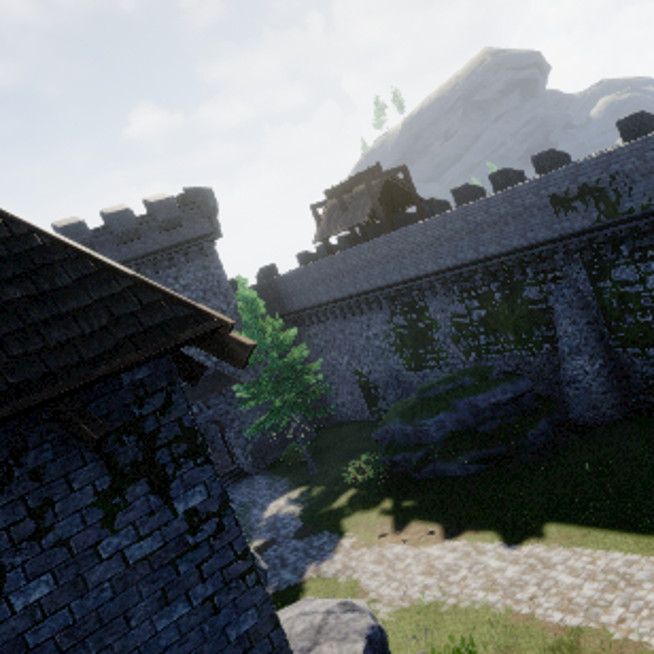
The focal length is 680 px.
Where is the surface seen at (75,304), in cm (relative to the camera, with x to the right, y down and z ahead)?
(-251, -28, 744)

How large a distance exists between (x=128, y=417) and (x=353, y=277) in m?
31.9

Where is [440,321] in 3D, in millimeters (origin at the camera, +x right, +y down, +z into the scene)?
(6043, -372, 35141)

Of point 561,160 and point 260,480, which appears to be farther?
point 260,480

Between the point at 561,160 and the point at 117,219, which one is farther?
the point at 117,219

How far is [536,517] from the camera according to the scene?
22181 mm

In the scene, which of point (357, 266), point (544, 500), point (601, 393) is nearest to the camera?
point (544, 500)

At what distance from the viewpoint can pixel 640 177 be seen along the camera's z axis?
73.3ft

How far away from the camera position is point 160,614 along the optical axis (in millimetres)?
7648

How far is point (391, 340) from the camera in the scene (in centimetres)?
3937

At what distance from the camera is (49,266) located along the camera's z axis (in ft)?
25.2

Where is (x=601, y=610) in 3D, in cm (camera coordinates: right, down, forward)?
(662, 671, 1625)

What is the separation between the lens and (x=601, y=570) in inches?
697

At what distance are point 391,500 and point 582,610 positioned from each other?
12721mm

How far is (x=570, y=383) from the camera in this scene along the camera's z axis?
2742cm

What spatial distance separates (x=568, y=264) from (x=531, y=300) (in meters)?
3.08

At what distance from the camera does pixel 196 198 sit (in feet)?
138

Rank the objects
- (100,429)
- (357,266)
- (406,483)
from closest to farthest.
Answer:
(100,429), (406,483), (357,266)

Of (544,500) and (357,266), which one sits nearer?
(544,500)

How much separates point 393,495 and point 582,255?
41.5 feet

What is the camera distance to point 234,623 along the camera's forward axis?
26.3ft

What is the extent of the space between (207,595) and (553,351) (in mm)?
24579

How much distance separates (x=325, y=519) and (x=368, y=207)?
16211 mm
